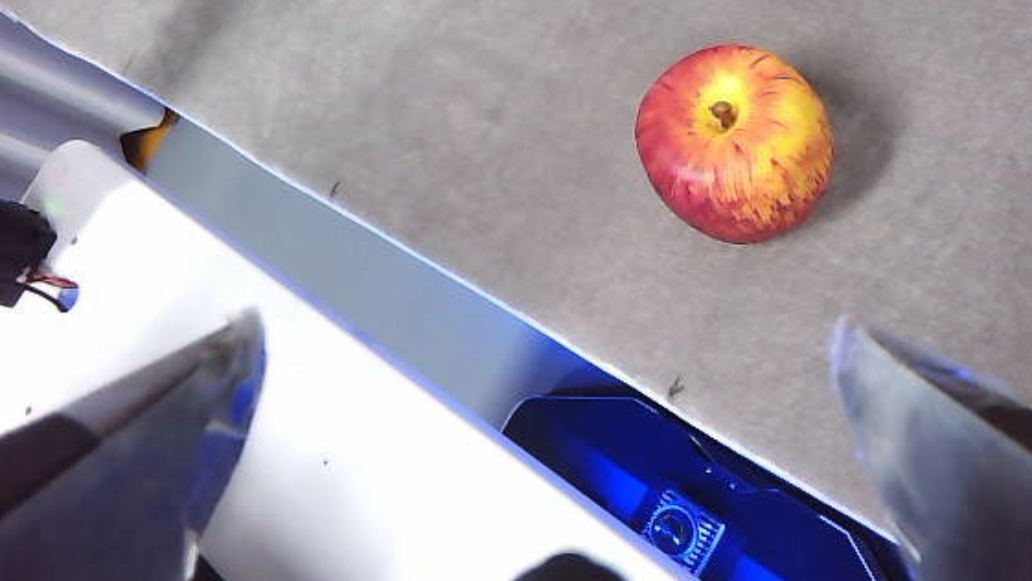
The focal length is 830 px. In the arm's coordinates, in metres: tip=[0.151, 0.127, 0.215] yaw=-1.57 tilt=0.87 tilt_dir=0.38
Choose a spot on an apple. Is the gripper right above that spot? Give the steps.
Apple: pixel (734, 144)
Spot straight below the gripper: (775, 463)
Error right in the picture: about 0.008 m (measured in the arm's xy plane; from this camera angle, the point appears left of the landing spot)
Error up in the picture: about 0.100 m
Picture right, in the arm's axes = (cos(yaw), sin(yaw)) = (cos(-1.57), sin(-1.57)) = (0.001, -1.000)
Picture up, in the arm's axes = (-sin(yaw), cos(yaw)) = (1.000, 0.001)
Move = error right * picture right + error up * picture up = 0.008 * (0.001, -1.000) + 0.100 * (1.000, 0.001) = (0.100, -0.008) m
Goal = tip + move = (0.151, 0.127) + (0.100, -0.008) = (0.251, 0.119) m
Distance to move = sqrt(0.100^2 + (-0.008)^2) = 0.100 m
Lined up (within 0.02 m)? 0.100 >= 0.02, so no
